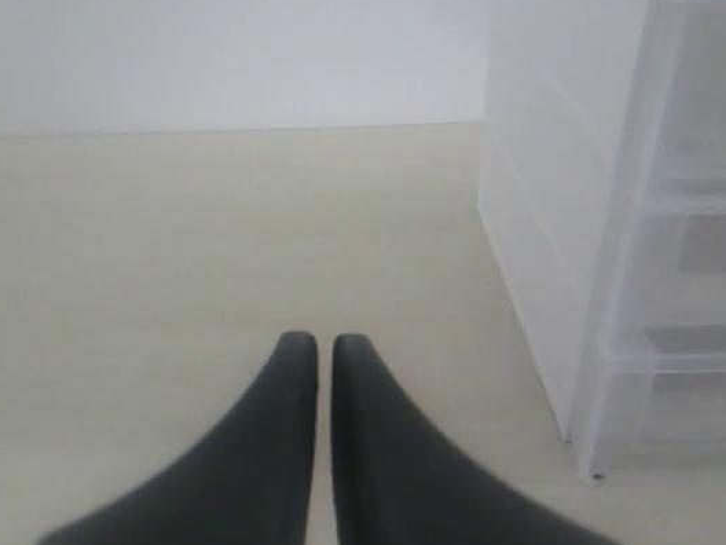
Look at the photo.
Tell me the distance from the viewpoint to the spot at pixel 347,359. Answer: About 11.0 cm
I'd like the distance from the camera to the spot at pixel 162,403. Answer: About 37.2 cm
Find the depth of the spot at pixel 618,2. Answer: About 25.2 cm
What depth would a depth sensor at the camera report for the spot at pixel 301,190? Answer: About 57.0 cm
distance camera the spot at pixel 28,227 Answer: About 53.3 cm
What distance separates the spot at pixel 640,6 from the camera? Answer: About 23.6 cm
